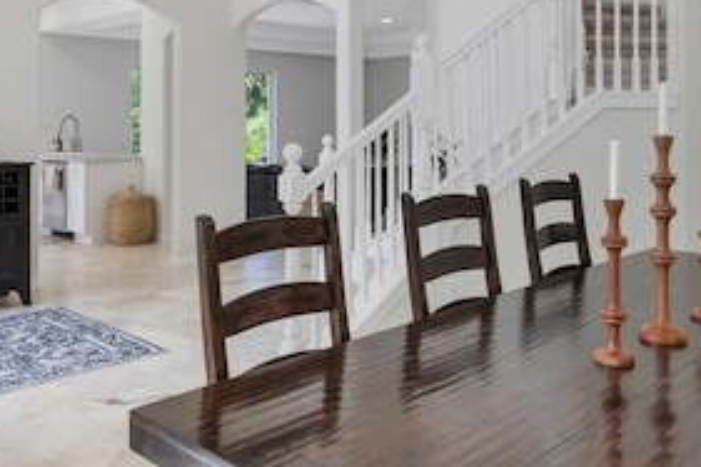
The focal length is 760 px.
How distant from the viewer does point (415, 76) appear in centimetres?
383

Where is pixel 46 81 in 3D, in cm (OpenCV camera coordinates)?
(-365, -188, 933)

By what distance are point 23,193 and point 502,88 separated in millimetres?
3561

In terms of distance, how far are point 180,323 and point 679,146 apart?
3269 millimetres

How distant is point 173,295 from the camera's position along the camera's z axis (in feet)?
19.4

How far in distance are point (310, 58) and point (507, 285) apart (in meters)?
9.38

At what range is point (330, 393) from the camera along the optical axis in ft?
5.24

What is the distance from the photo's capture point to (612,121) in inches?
154

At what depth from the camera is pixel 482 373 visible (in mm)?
1674

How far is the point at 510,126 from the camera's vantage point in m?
3.91

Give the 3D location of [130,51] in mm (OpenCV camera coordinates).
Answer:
(-2887, -2446, 10083)

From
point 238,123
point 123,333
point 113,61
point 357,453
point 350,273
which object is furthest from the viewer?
point 113,61

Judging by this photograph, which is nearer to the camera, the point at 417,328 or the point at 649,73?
the point at 417,328

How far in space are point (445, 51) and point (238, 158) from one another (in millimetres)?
2331

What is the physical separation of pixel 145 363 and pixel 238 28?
12.3ft

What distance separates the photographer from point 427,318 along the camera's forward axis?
6.90 ft

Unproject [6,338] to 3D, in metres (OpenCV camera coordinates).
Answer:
(-2.04, 0.59, 4.89)

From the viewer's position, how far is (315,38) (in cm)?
1150

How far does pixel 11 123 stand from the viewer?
590 centimetres

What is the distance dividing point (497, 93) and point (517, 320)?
7.19ft

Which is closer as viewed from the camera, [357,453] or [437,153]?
[357,453]

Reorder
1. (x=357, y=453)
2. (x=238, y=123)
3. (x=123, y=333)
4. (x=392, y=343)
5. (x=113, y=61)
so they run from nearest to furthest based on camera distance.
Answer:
1. (x=357, y=453)
2. (x=392, y=343)
3. (x=123, y=333)
4. (x=238, y=123)
5. (x=113, y=61)

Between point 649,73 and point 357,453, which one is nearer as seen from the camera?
point 357,453
